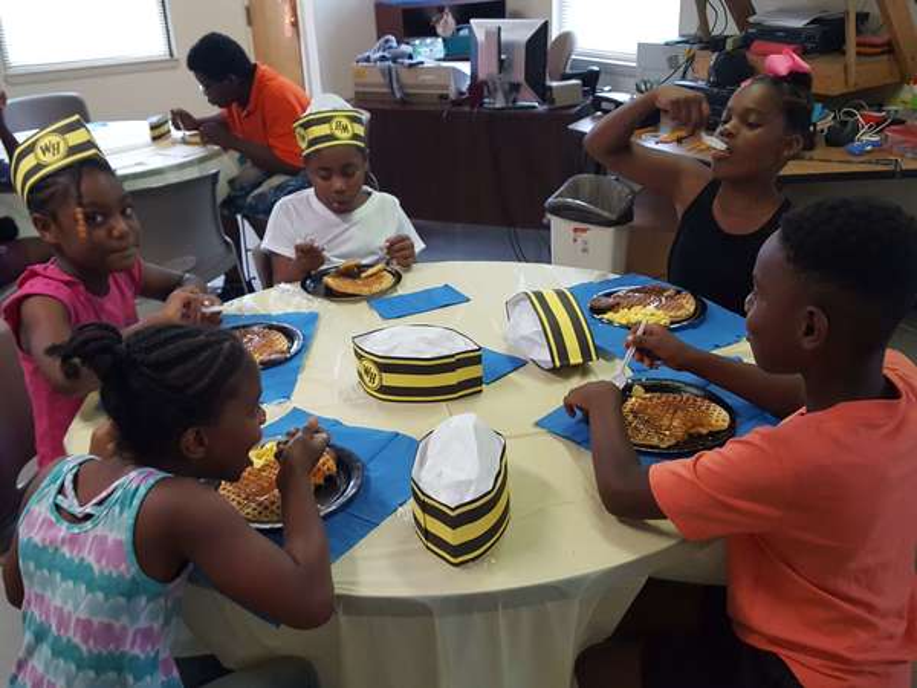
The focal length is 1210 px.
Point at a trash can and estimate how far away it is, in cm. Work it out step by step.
Position in the image: (592, 222)
Edge pixels: (584, 266), (599, 175)
Span in pixels = √((599 − 584)² + (266 − 175)²) = 92 px
Actual span ≈ 28.5 cm
Distance from the camera = focal length × actual span ÷ span in pixels = 1210 × 28.5 ÷ 92 = 374.8 cm
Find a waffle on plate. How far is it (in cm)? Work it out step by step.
Position in the image: (265, 483)
Edge pixels: (230, 502), (335, 454)
Span in pixels = √((335 − 230)² + (502 − 454)²) = 115 px
Actual span ≈ 17.7 cm
Distance from the camera = focal length × actual span ÷ span in pixels = 1210 × 17.7 ÷ 115 = 186.2 cm
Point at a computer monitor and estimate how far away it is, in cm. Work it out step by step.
Position in the image: (511, 60)
Edge pixels: (495, 20), (524, 101)
Span in pixels = √((524 − 495)² + (101 − 20)²) = 86 px
Actual span ≈ 32.0 cm
Distance from the camera = focal length × actual span ÷ span in pixels = 1210 × 32.0 ÷ 86 = 450.2 cm
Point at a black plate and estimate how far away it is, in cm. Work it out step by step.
Position in the image: (674, 326)
Edge pixels: (590, 300), (705, 314)
Span in pixels = √((705 − 590)² + (314 − 300)²) = 116 px
Actual span ≈ 22.2 cm
Distance from the camera = focal length × actual span ÷ span in pixels = 1210 × 22.2 ÷ 116 = 231.6 cm
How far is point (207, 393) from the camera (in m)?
1.689
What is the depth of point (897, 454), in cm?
167.9
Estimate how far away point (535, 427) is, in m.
2.001
